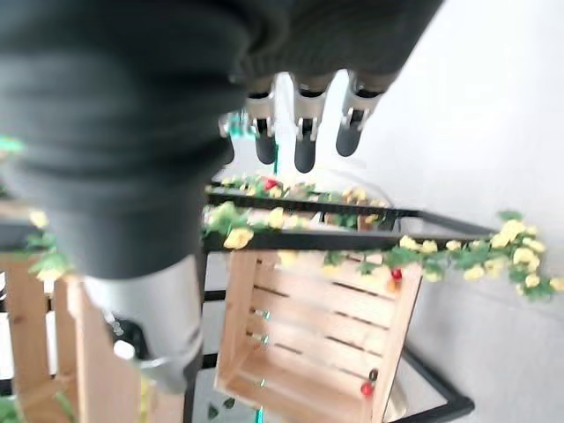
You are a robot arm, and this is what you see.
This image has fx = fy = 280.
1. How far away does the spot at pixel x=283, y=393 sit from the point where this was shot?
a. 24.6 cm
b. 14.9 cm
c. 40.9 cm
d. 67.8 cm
d.
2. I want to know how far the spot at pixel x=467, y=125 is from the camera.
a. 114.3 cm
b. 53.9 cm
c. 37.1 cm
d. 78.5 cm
d.
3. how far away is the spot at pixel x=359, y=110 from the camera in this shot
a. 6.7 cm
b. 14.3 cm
b.
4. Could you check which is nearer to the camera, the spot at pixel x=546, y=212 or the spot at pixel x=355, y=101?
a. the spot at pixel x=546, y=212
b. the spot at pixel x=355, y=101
b.
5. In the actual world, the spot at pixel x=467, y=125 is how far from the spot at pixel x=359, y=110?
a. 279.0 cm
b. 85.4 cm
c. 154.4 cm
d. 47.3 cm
b.
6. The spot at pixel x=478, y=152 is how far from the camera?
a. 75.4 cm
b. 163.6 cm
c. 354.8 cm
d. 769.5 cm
a.
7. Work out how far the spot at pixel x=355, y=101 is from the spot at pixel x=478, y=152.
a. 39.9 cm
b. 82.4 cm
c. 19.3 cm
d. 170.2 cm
b.
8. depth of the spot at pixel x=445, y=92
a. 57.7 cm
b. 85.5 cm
b.
